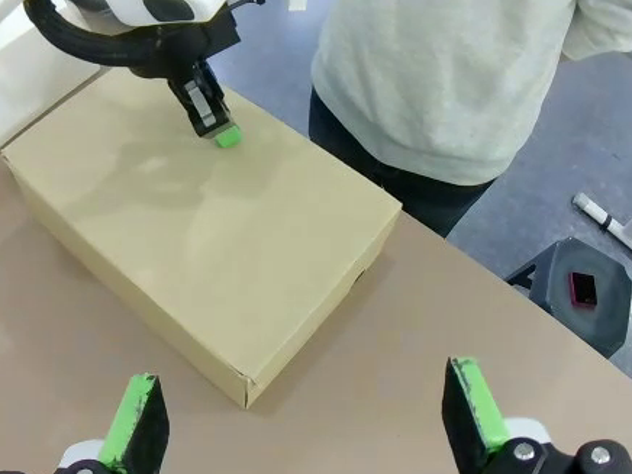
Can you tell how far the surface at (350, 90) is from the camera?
Measured from the camera, the surface at (350, 90) is 0.706 m away.
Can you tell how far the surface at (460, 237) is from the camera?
Measured from the camera, the surface at (460, 237) is 1.648 m away.
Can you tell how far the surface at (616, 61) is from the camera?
Measured from the camera, the surface at (616, 61) is 2.334 m away.
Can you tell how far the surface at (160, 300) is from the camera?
Measured from the camera, the surface at (160, 300) is 0.405 m away.
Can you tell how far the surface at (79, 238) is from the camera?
Measured from the camera, the surface at (79, 238) is 0.436 m away.
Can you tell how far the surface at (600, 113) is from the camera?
Measured from the camera, the surface at (600, 113) is 2.083 m away.
